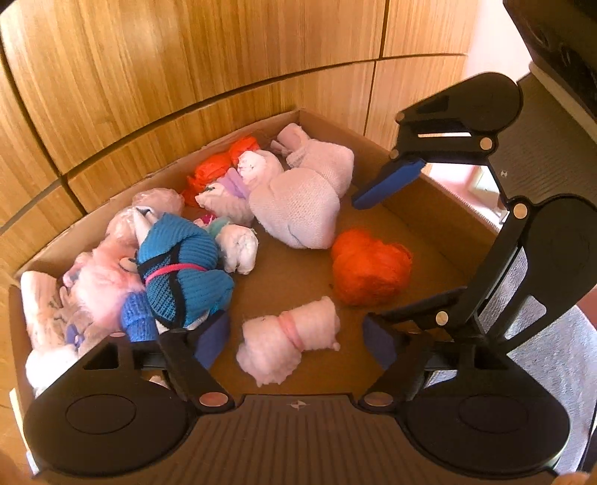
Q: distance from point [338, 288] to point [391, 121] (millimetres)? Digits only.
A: 350
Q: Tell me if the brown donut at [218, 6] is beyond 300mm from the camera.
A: Not visible
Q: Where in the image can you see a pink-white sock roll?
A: [287, 340]
